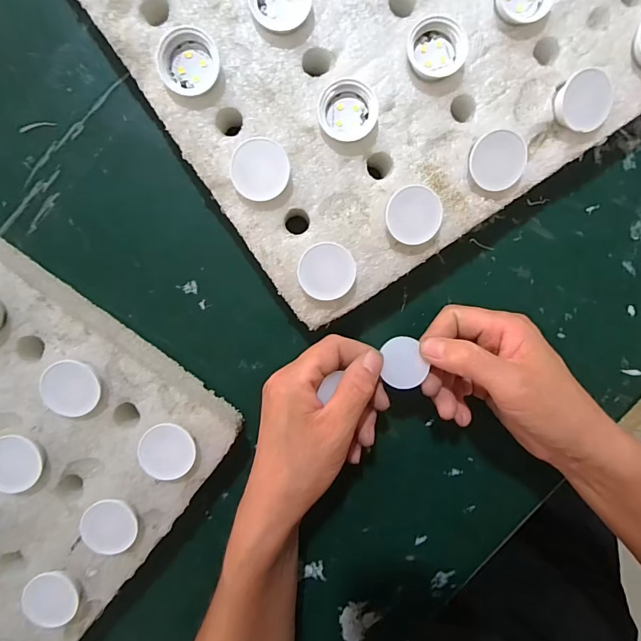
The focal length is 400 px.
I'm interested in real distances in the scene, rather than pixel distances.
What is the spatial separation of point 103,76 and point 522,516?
44.4 cm

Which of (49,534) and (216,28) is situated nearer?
(216,28)

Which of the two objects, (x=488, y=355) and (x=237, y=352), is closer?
(x=488, y=355)

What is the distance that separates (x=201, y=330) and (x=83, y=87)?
177mm

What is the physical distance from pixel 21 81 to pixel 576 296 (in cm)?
41.5

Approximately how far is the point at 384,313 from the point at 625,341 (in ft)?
0.623

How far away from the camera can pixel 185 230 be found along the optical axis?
0.281 meters

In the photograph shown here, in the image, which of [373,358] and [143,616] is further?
[143,616]

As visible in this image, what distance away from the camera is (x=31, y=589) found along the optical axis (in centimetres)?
25.5

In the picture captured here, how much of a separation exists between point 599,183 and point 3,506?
460 millimetres

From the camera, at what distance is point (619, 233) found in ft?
0.986

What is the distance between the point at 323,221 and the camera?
249 mm

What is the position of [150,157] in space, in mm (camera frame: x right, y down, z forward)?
(-115, -110, 273)

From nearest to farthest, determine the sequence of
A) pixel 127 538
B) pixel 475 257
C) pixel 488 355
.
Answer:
pixel 488 355 < pixel 127 538 < pixel 475 257

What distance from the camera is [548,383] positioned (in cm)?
22.7

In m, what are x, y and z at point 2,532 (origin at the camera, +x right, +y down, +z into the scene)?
(-0.203, 0.135, 0.258)

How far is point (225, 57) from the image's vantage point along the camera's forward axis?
234mm

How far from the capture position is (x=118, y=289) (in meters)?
0.282

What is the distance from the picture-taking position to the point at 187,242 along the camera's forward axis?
0.283 meters

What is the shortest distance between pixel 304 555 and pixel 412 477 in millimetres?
104

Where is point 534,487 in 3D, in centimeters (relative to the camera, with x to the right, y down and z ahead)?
(17.1, 13.4, 32.2)

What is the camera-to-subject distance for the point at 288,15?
23.1cm

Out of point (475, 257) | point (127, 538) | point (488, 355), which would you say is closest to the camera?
point (488, 355)
